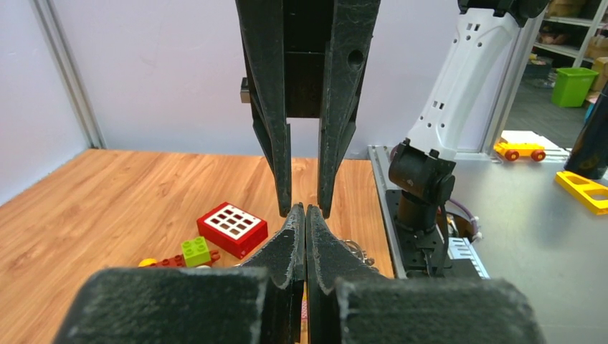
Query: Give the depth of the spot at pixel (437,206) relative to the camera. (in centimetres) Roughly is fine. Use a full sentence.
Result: Relative to the camera, the spot at pixel (437,206) sits at a depth of 49 cm.
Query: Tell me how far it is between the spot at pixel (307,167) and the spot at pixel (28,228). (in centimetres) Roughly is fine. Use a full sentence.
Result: The distance from the spot at pixel (307,167) to the spot at pixel (28,228) is 52 cm.
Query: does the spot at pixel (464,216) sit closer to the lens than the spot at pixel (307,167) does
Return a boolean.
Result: true
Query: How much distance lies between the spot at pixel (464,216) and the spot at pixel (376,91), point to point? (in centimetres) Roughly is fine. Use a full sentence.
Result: The spot at pixel (376,91) lies at a distance from the spot at pixel (464,216) of about 35 cm.
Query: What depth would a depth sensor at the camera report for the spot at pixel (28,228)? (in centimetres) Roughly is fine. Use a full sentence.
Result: By my estimate, the spot at pixel (28,228) is 52 cm from the camera.
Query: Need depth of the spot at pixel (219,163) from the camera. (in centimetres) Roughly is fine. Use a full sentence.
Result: In this image, the depth of the spot at pixel (219,163) is roughly 72 cm.
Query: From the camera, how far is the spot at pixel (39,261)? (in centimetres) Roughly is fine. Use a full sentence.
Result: In camera coordinates, the spot at pixel (39,261) has a depth of 46 cm.
